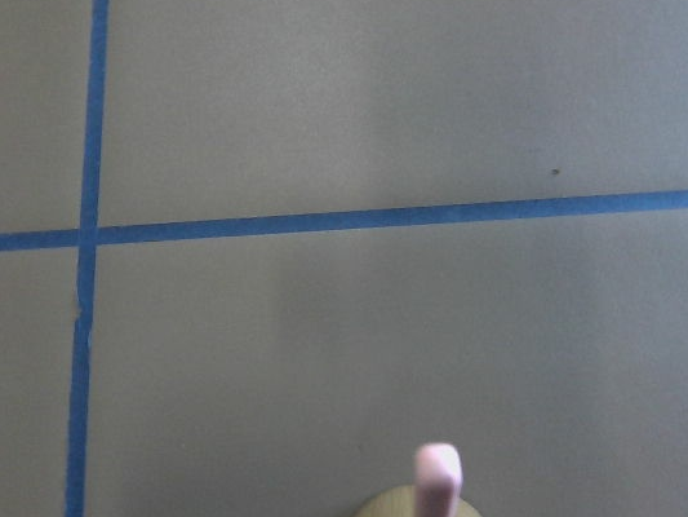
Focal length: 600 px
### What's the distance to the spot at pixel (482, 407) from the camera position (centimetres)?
It's roughly 30.5 centimetres from the lens.

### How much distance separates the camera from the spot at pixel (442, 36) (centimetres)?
Close to 34.8 centimetres.

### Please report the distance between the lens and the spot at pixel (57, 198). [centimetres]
It's roughly 34.4 centimetres from the lens.

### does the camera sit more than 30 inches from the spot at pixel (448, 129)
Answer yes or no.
No

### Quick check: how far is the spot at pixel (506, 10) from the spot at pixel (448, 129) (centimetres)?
Approximately 8.3 centimetres.

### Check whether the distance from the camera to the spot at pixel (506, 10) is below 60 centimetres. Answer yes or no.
Yes

